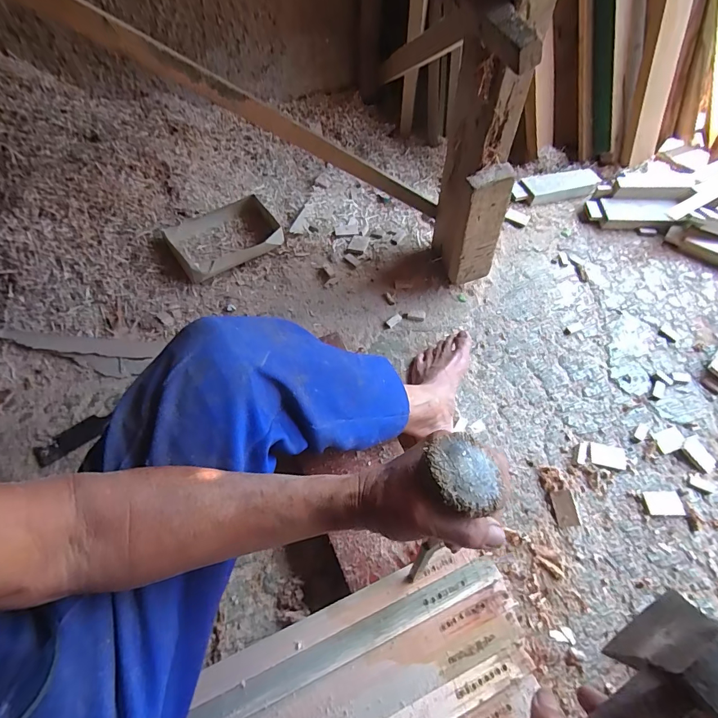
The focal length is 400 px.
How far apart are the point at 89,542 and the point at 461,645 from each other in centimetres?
39.0

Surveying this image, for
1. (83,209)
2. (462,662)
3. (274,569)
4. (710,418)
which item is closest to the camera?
(462,662)

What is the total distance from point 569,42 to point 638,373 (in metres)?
0.793

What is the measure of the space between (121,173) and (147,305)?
29.8 cm

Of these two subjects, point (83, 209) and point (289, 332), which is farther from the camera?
point (83, 209)

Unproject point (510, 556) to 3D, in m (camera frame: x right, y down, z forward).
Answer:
(0.228, 0.298, 0.607)

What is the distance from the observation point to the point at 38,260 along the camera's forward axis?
0.772 m

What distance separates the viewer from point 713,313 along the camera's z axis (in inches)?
33.45

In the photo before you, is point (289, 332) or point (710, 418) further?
point (710, 418)

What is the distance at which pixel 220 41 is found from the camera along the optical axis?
37.23 inches

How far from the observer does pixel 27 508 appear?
25.0 cm

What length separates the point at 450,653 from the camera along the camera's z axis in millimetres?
438

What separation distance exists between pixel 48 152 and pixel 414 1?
2.721 feet

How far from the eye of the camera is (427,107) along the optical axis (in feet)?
3.410

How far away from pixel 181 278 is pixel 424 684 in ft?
2.598

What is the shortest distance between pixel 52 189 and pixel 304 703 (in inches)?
37.99

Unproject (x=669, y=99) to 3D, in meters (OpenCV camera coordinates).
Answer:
(0.783, -0.654, 1.015)

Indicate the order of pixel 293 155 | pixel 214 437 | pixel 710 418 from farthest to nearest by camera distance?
pixel 293 155
pixel 710 418
pixel 214 437

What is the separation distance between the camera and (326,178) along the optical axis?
1040 millimetres

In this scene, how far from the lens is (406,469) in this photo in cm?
30.0

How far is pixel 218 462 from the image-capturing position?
0.346 meters

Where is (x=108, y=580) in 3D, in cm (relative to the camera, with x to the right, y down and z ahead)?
(-17.4, 15.4, 27.9)

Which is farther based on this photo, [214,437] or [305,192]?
[305,192]
